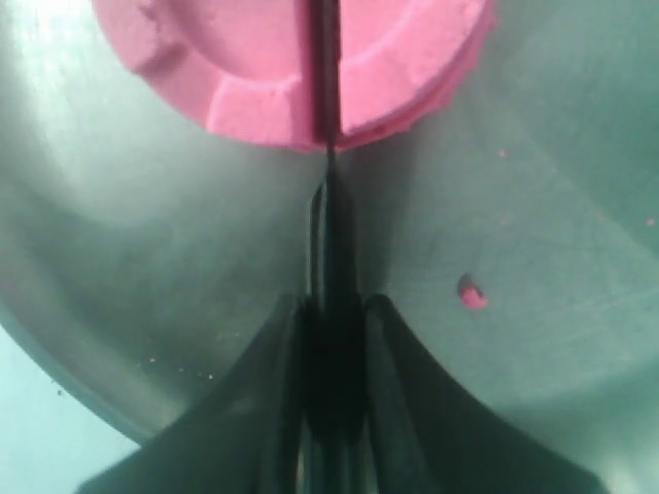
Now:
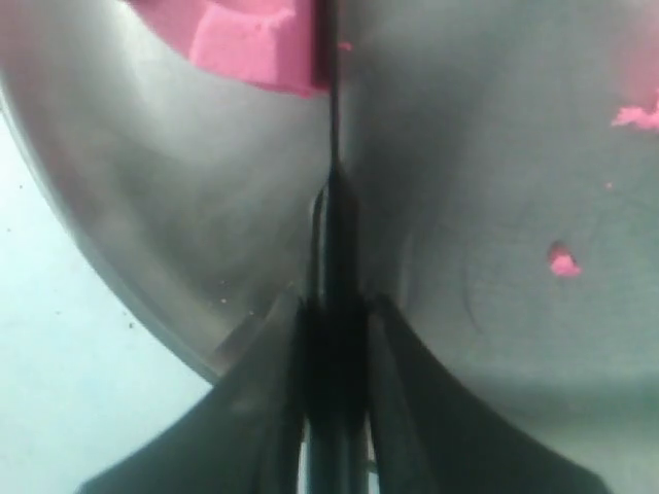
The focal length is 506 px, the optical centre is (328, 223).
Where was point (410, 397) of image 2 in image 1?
on the gripper
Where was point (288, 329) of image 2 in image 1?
on the gripper
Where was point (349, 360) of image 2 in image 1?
moved
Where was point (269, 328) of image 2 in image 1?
on the gripper
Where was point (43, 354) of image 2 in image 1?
out of view
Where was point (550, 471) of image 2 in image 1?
on the gripper
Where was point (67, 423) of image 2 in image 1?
out of view
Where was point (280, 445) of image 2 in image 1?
on the gripper
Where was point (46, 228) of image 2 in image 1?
out of view
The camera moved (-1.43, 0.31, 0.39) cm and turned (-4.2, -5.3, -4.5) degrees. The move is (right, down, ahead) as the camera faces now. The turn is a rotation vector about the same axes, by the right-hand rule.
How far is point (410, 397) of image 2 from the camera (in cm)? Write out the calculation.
Match in image 1: it moves with the camera, so can't triangulate
Estimated depth ≈ 7.8 cm
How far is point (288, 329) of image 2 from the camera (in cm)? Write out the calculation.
Match in image 1: it moves with the camera, so can't triangulate
Estimated depth ≈ 10.1 cm
